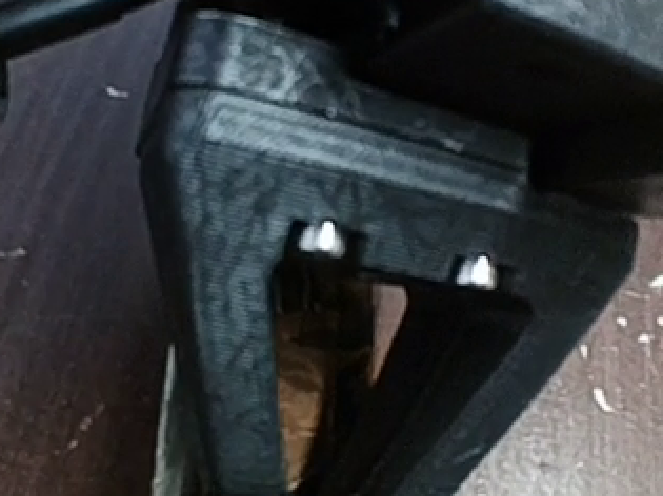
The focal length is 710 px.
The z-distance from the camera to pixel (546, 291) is 91 mm.
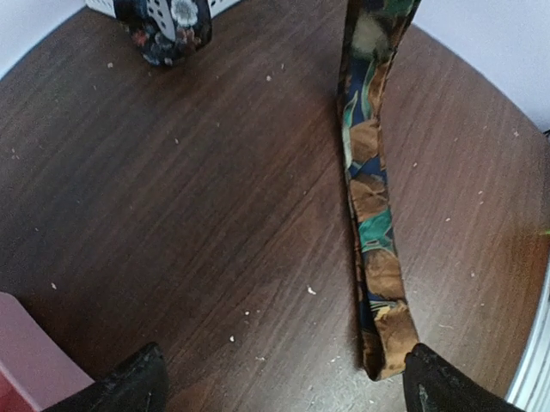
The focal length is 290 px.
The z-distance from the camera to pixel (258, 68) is 260 mm.
